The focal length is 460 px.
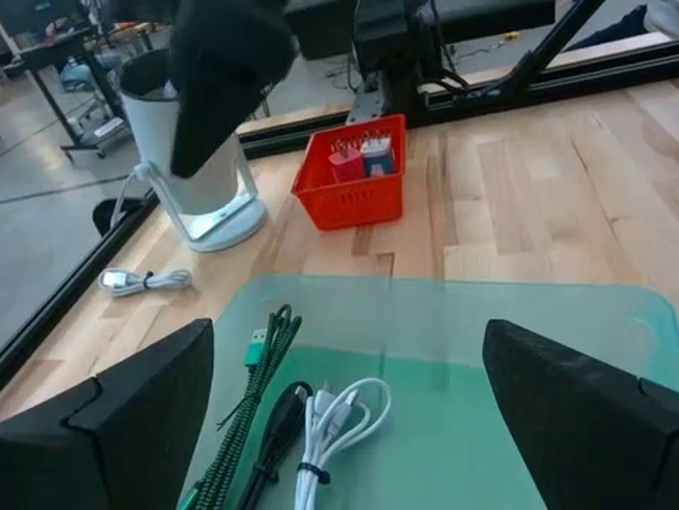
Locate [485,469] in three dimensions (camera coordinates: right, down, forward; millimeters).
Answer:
(79, 116, 252)

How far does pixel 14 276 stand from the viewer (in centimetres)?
249.0

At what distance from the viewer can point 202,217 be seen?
51.9 centimetres

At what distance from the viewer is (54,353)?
431 millimetres

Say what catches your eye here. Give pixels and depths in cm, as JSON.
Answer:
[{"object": "green stick", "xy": [259, 371], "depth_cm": 31.0}]

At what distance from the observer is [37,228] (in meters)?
2.942

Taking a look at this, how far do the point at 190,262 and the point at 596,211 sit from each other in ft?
1.317

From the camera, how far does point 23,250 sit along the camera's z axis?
2738 millimetres

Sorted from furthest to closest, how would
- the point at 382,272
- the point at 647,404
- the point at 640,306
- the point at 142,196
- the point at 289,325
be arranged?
1. the point at 142,196
2. the point at 382,272
3. the point at 289,325
4. the point at 640,306
5. the point at 647,404

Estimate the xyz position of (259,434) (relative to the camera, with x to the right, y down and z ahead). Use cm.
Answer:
(-5.3, 11.9, 30.0)

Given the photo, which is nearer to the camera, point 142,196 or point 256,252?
point 256,252

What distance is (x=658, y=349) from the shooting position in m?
0.236

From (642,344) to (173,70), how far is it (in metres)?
0.299

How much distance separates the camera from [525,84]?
59.1cm

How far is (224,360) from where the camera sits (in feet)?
1.084

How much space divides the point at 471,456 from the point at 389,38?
479mm

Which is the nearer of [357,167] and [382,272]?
[382,272]

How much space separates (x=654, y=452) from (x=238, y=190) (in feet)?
1.610
